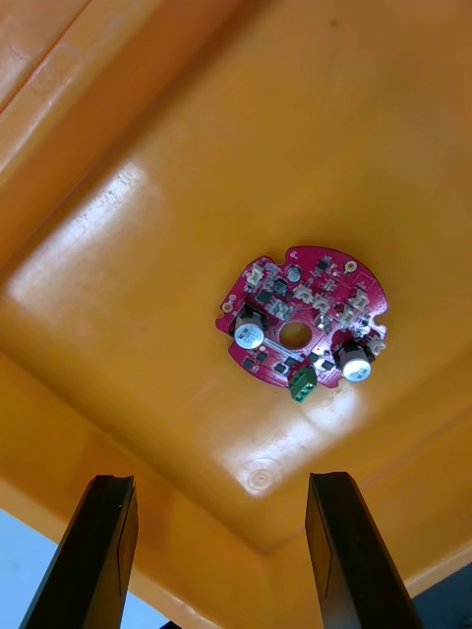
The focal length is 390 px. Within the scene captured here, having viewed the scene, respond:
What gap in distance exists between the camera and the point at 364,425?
25.6cm

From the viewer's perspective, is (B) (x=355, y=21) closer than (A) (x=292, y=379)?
Yes

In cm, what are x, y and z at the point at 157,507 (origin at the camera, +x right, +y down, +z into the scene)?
(-4.4, 12.9, 24.5)

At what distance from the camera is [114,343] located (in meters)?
0.231

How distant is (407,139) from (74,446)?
0.826 ft

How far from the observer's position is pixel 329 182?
203mm

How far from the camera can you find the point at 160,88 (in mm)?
181

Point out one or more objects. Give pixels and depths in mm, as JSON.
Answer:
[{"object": "round red circuit board", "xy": [300, 320], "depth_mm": 217}]

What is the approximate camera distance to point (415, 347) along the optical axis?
237 mm

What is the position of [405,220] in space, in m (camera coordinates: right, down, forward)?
(0.098, -0.046, 0.211)

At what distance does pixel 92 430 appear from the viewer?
0.246 metres

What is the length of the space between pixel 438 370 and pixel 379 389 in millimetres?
39

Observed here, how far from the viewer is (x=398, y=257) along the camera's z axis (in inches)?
8.55

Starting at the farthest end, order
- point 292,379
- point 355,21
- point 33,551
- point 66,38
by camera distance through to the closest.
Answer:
point 33,551, point 292,379, point 355,21, point 66,38

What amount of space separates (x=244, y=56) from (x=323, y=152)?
5.9 centimetres

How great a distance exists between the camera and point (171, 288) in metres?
0.220

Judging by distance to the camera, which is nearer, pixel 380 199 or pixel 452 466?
pixel 380 199

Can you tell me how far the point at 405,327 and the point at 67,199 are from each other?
0.205 meters
